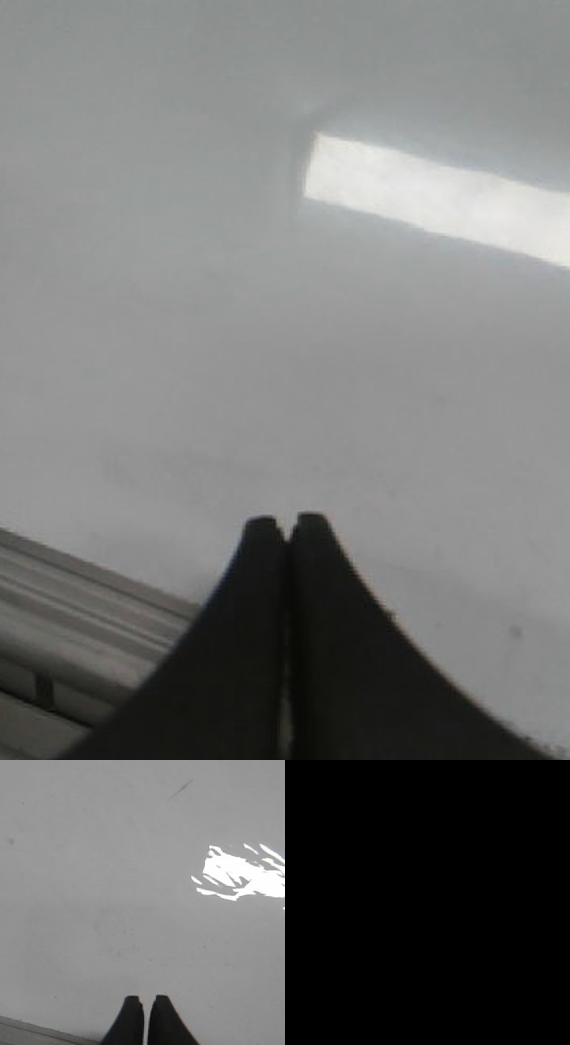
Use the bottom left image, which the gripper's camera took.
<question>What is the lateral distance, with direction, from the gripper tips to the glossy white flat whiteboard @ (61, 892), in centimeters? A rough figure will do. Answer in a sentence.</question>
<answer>The left/right gap between the gripper fingers and the glossy white flat whiteboard @ (61, 892) measures 4 cm to the left.</answer>
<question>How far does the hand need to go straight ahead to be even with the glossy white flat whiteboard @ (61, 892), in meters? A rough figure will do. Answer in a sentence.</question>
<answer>Along the tool axis, the glossy white flat whiteboard @ (61, 892) sits beyond the tool tip by 0.07 m.</answer>
